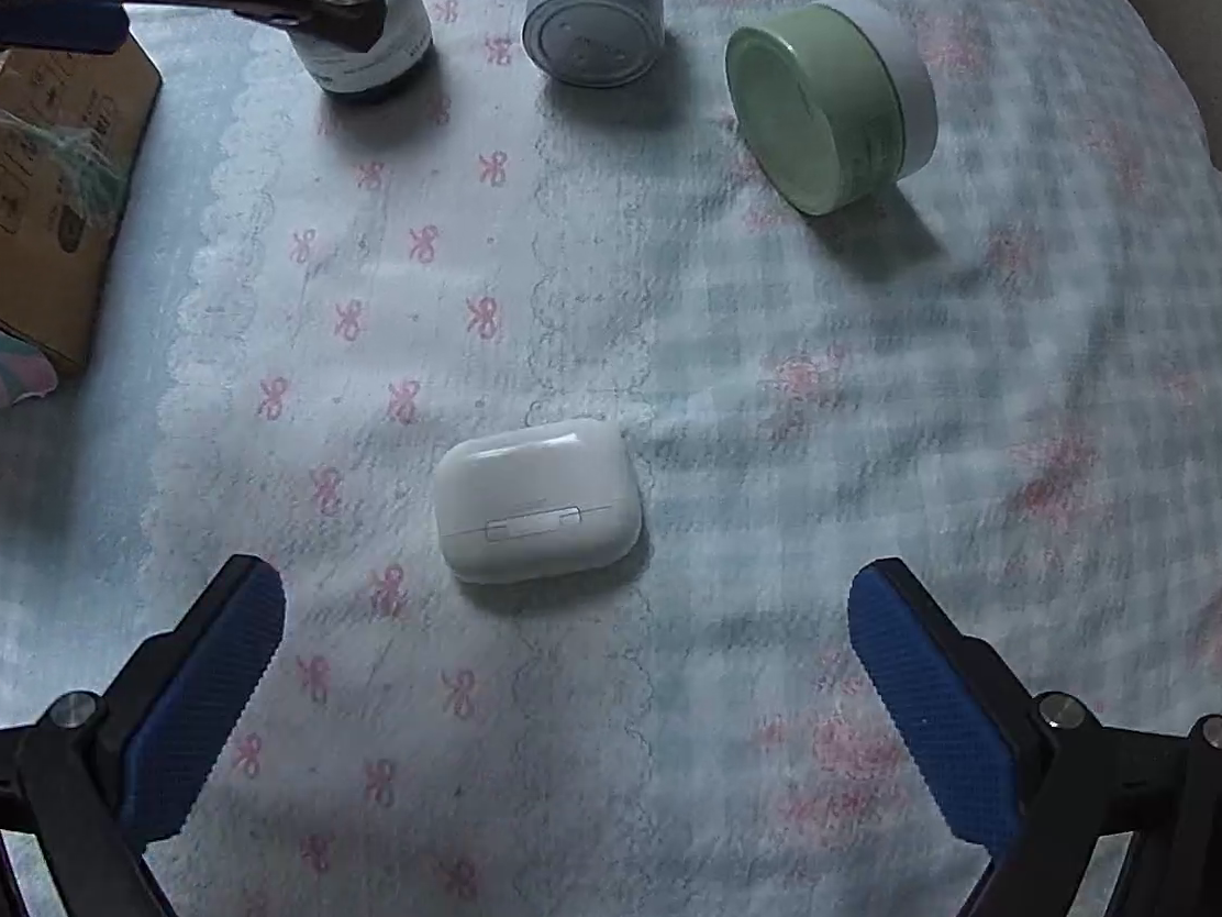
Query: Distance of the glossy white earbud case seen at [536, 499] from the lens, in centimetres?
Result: Looks like 19 centimetres.
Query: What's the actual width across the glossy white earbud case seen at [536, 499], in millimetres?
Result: That'd be about 59 millimetres.
